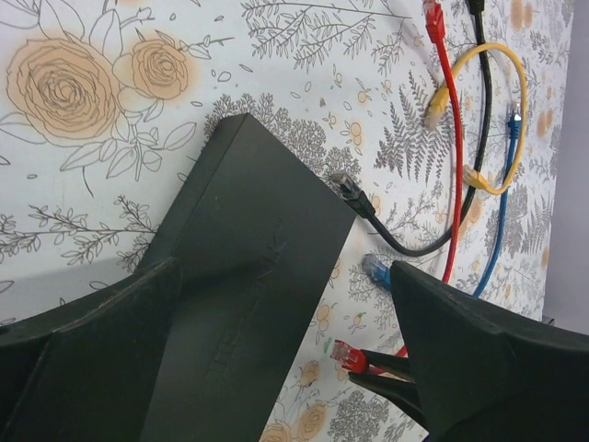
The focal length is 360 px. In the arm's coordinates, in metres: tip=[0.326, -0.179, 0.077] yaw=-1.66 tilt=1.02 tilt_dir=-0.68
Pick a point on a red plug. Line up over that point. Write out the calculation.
Red plug: pixel (438, 34)
Where the gripper would land: (238, 257)
Error right in the picture ≈ 0.176 m
Error up in the picture ≈ 0.151 m
Picture right, in the arm's axes = (cos(yaw), sin(yaw)) = (cos(-1.66), sin(-1.66)) = (-0.089, -0.996)
Picture up, in the arm's axes = (-sin(yaw), cos(yaw)) = (0.996, -0.089)
Move = error right · picture right + error up · picture up = 0.176 · (-0.089, -0.996) + 0.151 · (0.996, -0.089) = (0.135, -0.189) m
Target = tip + move = (0.326, -0.179) + (0.135, -0.189) = (0.461, -0.368) m
Distance to move = √(0.135² + (-0.189)²) = 0.232 m
Lined up to begin with (within 0.02 m)? 0.232 ≥ 0.02, so no
